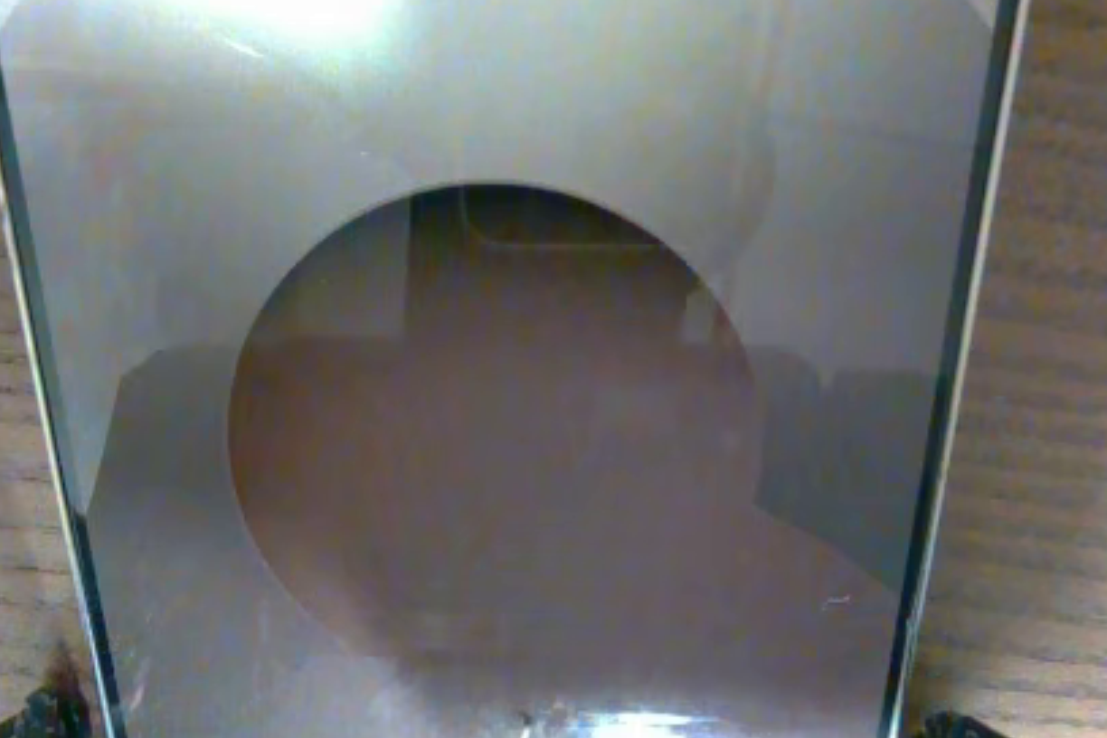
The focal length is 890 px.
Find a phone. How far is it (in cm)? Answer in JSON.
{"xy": [497, 234], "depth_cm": 7.7}
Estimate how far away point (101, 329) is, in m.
0.080
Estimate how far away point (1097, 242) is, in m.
0.079
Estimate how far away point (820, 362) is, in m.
0.081
